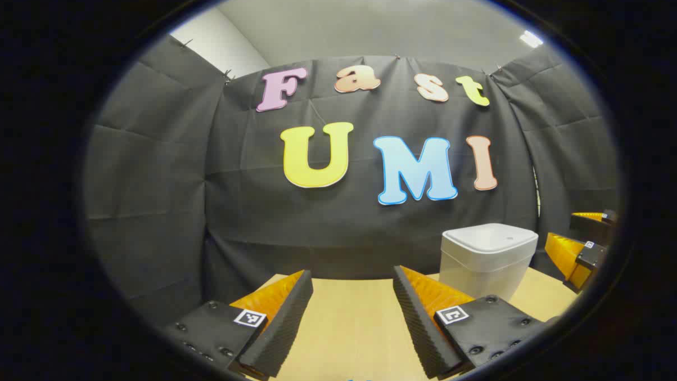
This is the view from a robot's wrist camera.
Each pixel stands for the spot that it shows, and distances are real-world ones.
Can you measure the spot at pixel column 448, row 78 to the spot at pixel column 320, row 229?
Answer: about 1.118 m
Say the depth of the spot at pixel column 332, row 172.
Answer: about 0.762 m
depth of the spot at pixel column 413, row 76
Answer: about 0.691 m
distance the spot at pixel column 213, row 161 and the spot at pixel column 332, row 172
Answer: about 0.689 m
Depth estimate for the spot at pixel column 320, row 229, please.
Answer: about 0.762 m
